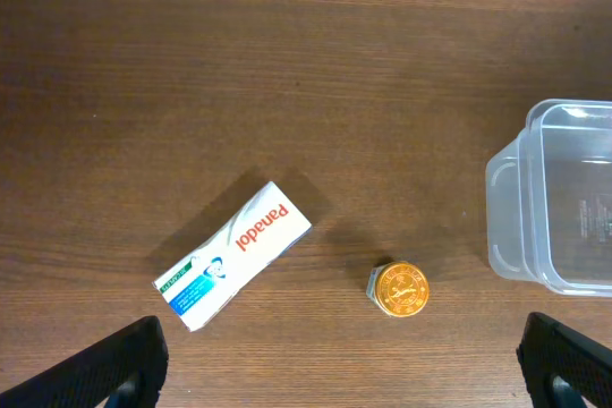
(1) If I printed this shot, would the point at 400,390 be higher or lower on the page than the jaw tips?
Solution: Lower.
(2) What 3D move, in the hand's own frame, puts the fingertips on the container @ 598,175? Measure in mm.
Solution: Right by 242 millimeters, then down by 56 millimeters, then forward by 257 millimeters.
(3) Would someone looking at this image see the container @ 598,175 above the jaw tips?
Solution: Yes.
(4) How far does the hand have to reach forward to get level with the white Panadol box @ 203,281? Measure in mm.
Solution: About 153 millimeters.
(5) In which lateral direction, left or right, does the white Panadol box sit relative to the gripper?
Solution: Left.
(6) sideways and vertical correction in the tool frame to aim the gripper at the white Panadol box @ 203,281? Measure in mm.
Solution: Left by 109 millimeters, then down by 103 millimeters.
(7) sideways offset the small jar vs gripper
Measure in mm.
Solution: Right by 37 millimeters.
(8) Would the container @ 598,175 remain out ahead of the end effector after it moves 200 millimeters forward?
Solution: Yes.
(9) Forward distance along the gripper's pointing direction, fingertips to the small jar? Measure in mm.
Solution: About 143 millimeters.
